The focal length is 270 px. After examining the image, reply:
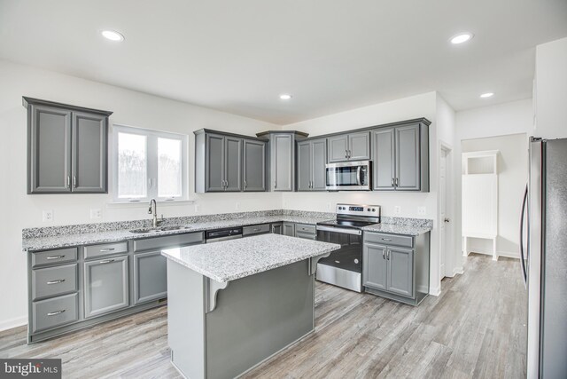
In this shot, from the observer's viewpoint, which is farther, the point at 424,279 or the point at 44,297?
the point at 424,279

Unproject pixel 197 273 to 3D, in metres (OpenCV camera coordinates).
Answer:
(-0.62, 0.60, 1.92)

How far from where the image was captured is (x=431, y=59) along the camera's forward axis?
2.81 m

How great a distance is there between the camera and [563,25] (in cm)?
221

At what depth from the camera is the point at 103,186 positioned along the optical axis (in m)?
3.20

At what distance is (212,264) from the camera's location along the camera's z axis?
186 centimetres

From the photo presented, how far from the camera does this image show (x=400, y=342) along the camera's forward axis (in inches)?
102

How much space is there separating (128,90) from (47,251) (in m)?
2.20

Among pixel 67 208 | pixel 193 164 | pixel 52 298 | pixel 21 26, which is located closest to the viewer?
pixel 21 26

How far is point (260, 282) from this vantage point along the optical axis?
2.21 m

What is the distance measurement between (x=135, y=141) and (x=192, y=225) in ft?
4.69

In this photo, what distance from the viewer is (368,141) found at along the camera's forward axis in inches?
159

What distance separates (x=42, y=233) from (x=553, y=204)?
180 inches

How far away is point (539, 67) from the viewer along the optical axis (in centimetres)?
253

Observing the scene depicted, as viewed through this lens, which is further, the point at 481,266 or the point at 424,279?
the point at 481,266

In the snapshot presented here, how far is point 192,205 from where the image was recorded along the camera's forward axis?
428 cm

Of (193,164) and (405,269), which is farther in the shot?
(193,164)

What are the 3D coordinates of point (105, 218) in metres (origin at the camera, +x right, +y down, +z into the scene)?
(-2.27, 0.37, 3.42)

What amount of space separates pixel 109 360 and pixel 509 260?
684 cm

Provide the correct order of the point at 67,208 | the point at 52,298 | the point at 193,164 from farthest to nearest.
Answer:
the point at 193,164, the point at 67,208, the point at 52,298

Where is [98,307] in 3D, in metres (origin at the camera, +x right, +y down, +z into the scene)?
(-1.98, 1.26, 2.87)

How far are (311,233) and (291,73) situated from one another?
8.07 feet

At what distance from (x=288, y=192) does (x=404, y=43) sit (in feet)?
11.0
